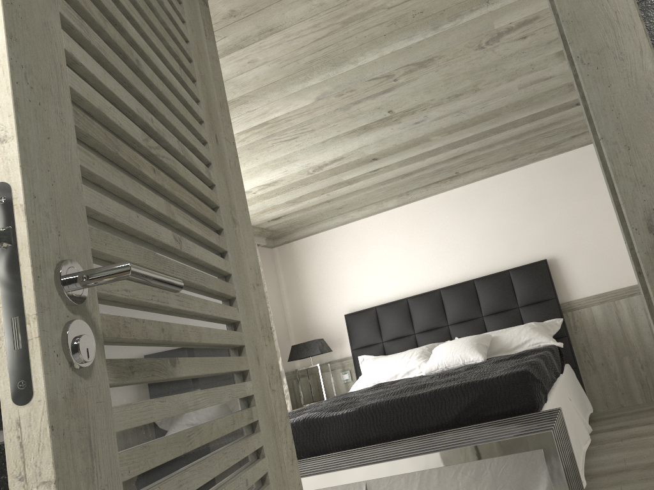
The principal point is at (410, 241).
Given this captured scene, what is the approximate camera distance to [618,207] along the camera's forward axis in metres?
1.23

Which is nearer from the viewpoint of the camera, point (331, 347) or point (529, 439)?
point (529, 439)

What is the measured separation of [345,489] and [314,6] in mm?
2717

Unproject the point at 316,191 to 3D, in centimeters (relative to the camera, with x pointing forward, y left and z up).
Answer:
(560, 94, 50)

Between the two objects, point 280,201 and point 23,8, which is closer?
point 23,8

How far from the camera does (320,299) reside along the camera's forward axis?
679 cm

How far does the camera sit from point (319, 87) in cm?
358

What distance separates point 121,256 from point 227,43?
2.33 meters

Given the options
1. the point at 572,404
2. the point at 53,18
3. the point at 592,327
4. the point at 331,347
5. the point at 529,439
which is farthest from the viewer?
the point at 331,347

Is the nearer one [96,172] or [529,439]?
[96,172]

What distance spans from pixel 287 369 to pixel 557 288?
3.26 meters

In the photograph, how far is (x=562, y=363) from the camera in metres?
4.92

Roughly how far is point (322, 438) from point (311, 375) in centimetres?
334

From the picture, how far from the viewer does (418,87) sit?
393 cm

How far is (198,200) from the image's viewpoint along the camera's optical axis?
1386mm

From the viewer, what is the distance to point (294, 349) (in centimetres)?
633

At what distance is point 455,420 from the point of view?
3193 millimetres

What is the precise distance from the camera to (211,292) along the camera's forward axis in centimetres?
136

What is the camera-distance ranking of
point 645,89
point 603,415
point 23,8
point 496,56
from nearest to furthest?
point 23,8, point 645,89, point 496,56, point 603,415

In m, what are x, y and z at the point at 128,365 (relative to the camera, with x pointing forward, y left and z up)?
(0.84, 0.42, -0.19)

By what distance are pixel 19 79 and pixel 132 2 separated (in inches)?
25.5

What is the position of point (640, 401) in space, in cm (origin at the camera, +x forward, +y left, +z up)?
(553, -228, -160)

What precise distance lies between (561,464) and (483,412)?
79 cm
